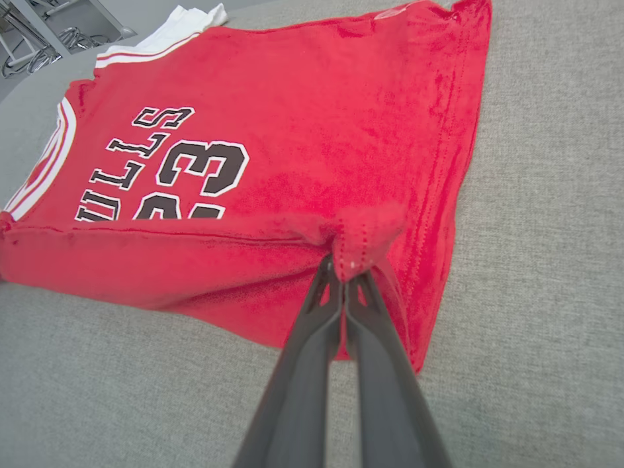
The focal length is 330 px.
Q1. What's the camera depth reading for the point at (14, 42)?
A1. 199.7 cm

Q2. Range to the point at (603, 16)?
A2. 18.1 cm

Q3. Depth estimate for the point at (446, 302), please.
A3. 15.2 cm

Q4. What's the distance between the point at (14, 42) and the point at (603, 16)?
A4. 291.4 cm

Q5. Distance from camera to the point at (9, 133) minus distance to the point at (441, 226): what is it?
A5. 27.4 cm

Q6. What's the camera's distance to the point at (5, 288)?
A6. 30.3 cm

